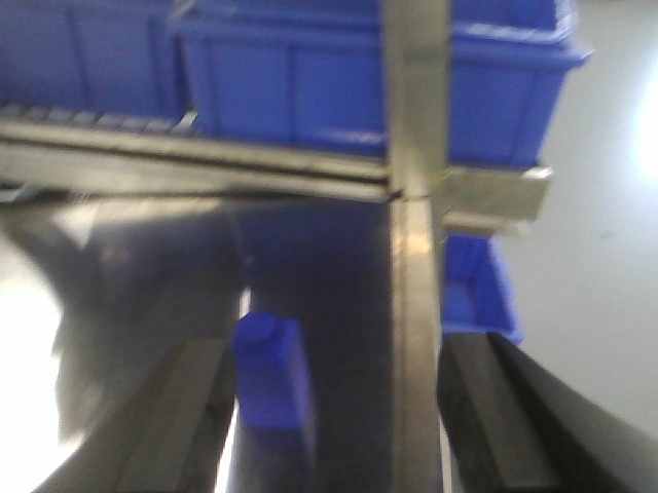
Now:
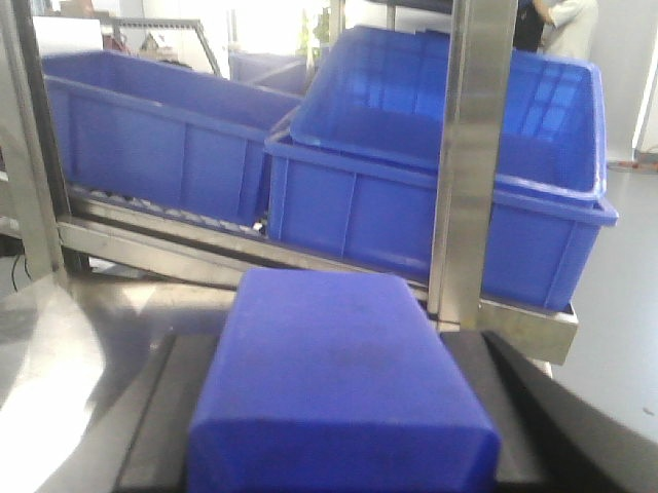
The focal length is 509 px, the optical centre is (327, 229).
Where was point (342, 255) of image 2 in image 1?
[289, 139]
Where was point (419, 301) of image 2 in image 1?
[380, 181]
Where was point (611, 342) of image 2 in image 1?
[566, 176]
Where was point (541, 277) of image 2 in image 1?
[506, 135]
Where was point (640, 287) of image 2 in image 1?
[592, 115]
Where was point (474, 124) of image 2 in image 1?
out of view
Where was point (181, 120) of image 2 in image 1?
out of view
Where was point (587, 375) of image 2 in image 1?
[545, 212]
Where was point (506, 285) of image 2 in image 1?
[470, 148]
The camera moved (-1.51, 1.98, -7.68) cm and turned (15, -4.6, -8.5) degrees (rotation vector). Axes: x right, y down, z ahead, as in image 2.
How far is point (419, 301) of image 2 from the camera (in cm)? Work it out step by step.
Same point in image 1: (380, 181)
Lens distortion: small
With the camera's turn undone = (380, 181) rotated by (-15, 4.6, 8.5) degrees = (419, 327)
Parallax in y = 327 − 301 = 26 px
Pixels from centre = 327 − 229 = 98 px
Depth = (focal length × move down − pixels from centre × move ahead) ÷ parallax = (509 × 1.98 − 98 × (-7.68)) ÷ 26 = (1007.82 − (-752.64)) ÷ 26 = 1760.46 ÷ 26 = 67.7 cm
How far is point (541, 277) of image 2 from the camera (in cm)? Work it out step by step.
Same point in image 1: (506, 135)
Lens distortion: small
With the camera's turn undone = (506, 135) rotated by (-15, 4.6, 8.5) degrees = (554, 299)
Parallax in y = 299 − 277 = 22 px
Pixels from centre = 299 − 229 = 70 px
Depth = (focal length × move down − pixels from centre × move ahead) ÷ parallax = (509 × 1.98 − 70 × (-7.68)) ÷ 22 = (1007.82 − (-537.6)) ÷ 22 = 1545.42 ÷ 22 = 70.2 cm
